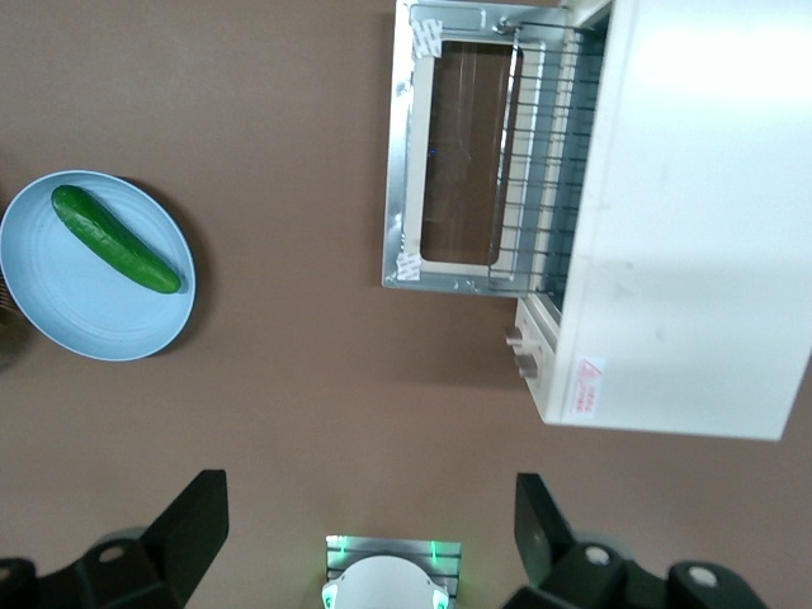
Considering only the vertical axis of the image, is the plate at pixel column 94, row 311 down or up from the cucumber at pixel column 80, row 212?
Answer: Down.
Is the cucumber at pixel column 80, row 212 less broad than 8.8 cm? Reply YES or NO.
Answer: YES.
